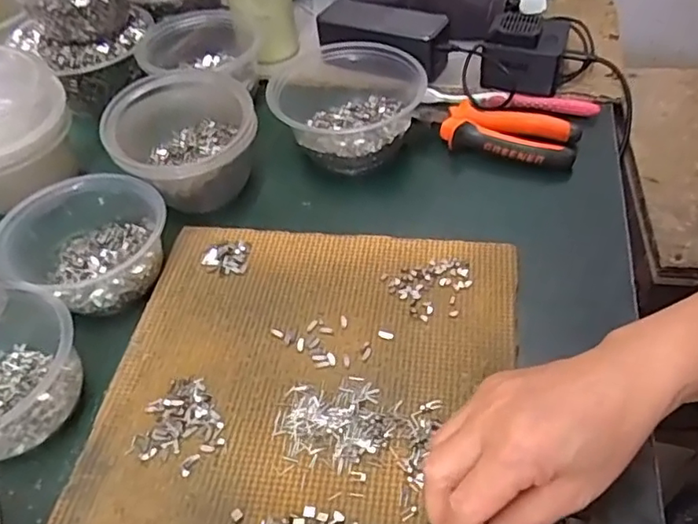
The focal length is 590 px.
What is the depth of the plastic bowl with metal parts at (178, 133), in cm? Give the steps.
Edge pixels: (99, 137), (256, 137)
Actual size ≈ 13.2 cm
Size in pixels = 256 - 99 = 157 px
Depth = focal length × actual size / size in pixels = 590 × 13.2 / 157 = 49.6 cm
